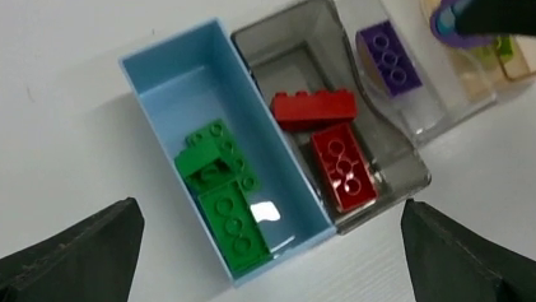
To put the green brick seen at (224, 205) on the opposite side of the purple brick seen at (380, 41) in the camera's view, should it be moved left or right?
Right.
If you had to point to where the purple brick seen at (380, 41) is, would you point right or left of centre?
Right.
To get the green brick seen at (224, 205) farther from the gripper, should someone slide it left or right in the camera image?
Left.
